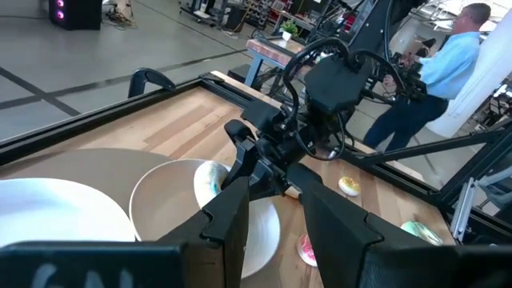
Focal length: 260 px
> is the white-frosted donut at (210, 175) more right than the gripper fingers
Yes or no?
No
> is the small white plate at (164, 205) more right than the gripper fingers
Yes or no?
No
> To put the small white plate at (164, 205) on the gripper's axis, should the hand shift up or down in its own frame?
In the tool frame, the vertical direction toward the small white plate at (164, 205) is down.
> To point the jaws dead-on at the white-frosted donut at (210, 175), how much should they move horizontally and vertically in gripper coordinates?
To center the white-frosted donut at (210, 175) on the tool axis, the gripper moves 7.5 cm to the left and 10.1 cm down.
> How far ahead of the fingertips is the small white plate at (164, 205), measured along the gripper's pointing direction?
To be level with the small white plate at (164, 205), the gripper must still advance 20.9 cm.
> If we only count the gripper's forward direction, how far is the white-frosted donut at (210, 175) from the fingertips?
The remaining forward travel before the fingers are even with the white-frosted donut at (210, 175) is 22.0 cm.
